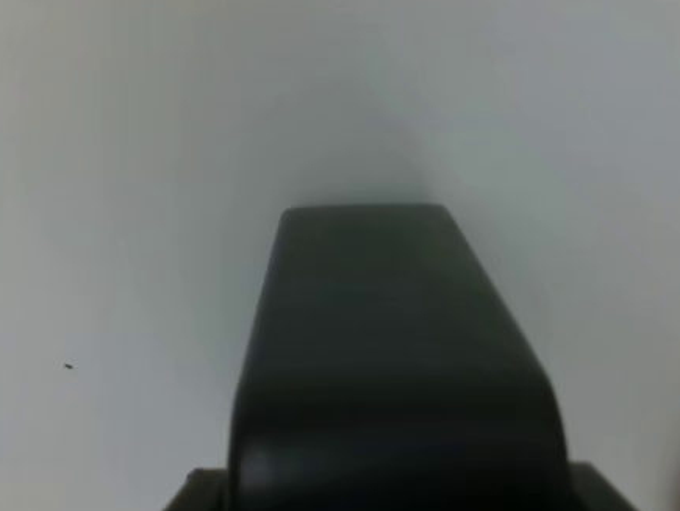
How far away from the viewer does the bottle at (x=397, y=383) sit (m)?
0.090m
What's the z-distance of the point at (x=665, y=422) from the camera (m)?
0.213m
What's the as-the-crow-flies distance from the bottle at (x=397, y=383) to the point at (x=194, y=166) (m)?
0.097m
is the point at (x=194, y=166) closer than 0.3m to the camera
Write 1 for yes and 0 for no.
1
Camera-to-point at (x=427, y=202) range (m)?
0.190m
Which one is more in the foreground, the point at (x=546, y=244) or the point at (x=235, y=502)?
the point at (x=235, y=502)
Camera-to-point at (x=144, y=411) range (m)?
0.187m
